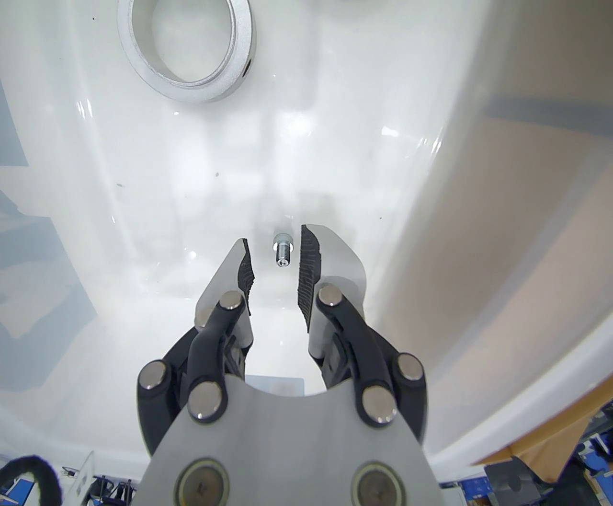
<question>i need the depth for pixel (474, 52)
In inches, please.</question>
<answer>3.5 in.</answer>
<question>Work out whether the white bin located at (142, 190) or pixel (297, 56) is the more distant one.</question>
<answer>The white bin located at (142, 190).</answer>
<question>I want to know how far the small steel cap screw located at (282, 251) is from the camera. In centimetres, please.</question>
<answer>13.3 cm.</answer>
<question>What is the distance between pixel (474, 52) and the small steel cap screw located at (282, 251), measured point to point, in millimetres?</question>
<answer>128 mm.</answer>
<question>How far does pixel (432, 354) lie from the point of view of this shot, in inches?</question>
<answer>4.4 in.</answer>
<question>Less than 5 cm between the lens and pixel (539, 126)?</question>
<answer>No.</answer>
